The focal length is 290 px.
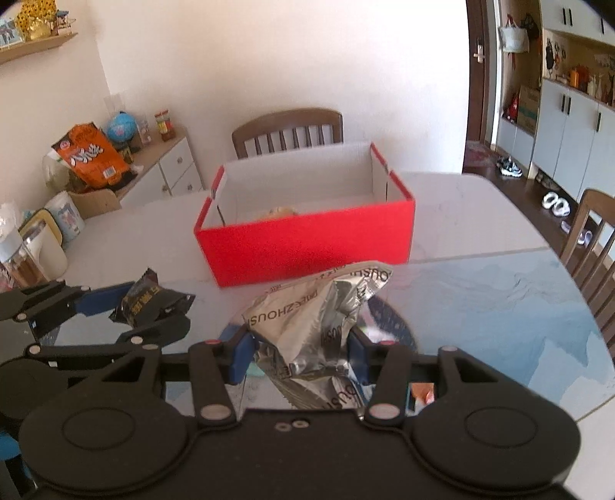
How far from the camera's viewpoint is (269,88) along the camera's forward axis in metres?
1.001

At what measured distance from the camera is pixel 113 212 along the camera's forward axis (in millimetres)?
687

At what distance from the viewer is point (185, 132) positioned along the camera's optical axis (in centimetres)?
111.7

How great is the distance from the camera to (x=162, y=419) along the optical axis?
0.050 metres

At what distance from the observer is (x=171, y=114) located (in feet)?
3.463

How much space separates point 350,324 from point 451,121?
50.90 inches

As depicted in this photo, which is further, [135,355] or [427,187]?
[427,187]

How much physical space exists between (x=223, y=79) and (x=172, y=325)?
1.150 m

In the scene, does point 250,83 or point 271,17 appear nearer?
point 271,17

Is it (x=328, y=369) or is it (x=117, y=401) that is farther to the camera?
(x=328, y=369)

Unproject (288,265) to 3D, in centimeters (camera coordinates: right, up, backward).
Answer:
(-1.7, -0.4, -37.9)

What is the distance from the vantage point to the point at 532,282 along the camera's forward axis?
322 mm

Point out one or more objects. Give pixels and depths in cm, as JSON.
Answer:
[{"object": "silver bag", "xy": [319, 308], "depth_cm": 12.0}, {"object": "table", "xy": [481, 215], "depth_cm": 44.7}, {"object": "red box", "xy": [307, 246], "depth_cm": 35.6}]

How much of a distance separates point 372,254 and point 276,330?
27.6 cm

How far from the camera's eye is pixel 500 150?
221.3 cm

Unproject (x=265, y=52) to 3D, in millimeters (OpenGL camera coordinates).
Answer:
(-142, 823, -890)

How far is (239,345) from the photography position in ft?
0.356
